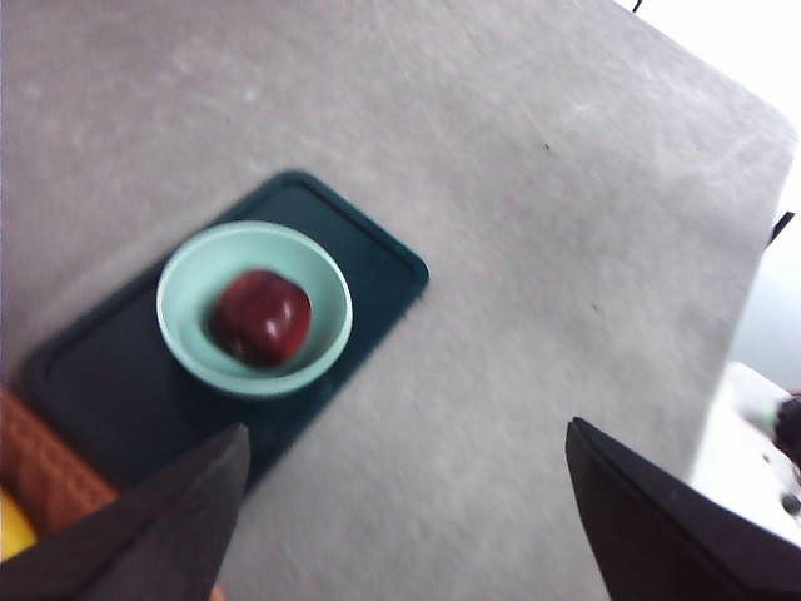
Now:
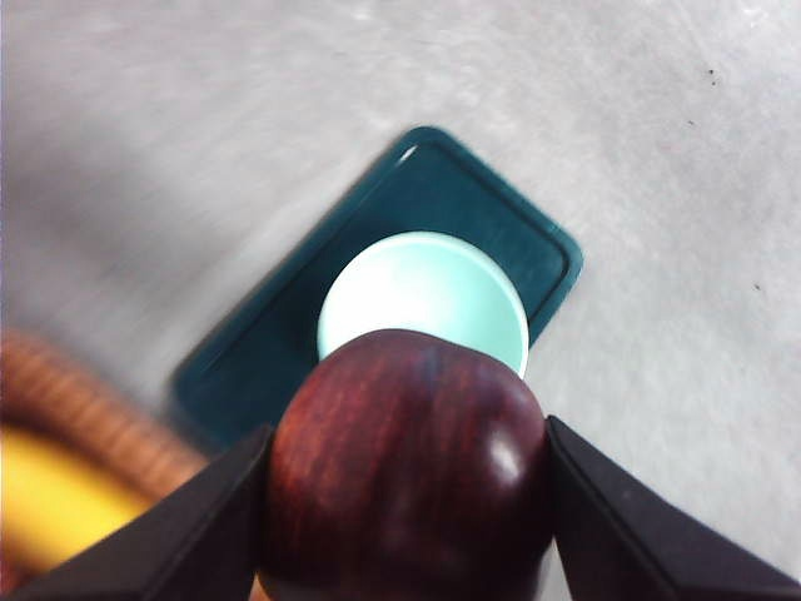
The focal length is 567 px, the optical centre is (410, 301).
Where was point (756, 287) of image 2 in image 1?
[594, 307]
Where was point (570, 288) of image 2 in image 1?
[416, 297]
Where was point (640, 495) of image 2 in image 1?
on the gripper
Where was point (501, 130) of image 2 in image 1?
[362, 180]
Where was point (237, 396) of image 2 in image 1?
[90, 369]
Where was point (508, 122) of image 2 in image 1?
[369, 174]
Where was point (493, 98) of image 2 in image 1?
[357, 157]
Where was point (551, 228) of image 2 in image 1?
[400, 250]
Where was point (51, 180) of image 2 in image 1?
out of view
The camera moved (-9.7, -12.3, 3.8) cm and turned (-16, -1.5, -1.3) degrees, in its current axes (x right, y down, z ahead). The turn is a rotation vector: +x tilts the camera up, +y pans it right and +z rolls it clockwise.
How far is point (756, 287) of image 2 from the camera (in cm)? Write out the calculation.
Match in image 1: (594, 307)
Lens distortion: small
Corrected for the turn = (594, 307) rotated by (16, 1.5, 1.3) degrees = (619, 149)
Parallax in y = 149 - 287 = -138 px
Pixels from centre = 149 - 301 = -152 px
Depth = (focal length * move down - pixels from centre * move ahead) / parallax = (567 * (-12.3) - (-152) * 3.8) / (-138) = (-6974.1 - (-577.6)) / (-138) = -6396.5 / (-138) = 46.4 cm
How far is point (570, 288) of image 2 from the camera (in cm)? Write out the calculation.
Match in image 1: (416, 297)
Lens distortion: small
Corrected for the turn = (416, 297) rotated by (16, 1.5, 1.3) degrees = (433, 134)
Parallax in y = 134 - 288 = -154 px
Pixels from centre = 134 - 301 = -167 px
Depth = (focal length * move down - pixels from centre * move ahead) / parallax = (567 * (-12.3) - (-167) * 3.8) / (-154) = (-6974.1 - (-634.6)) / (-154) = -6339.5 / (-154) = 41.2 cm
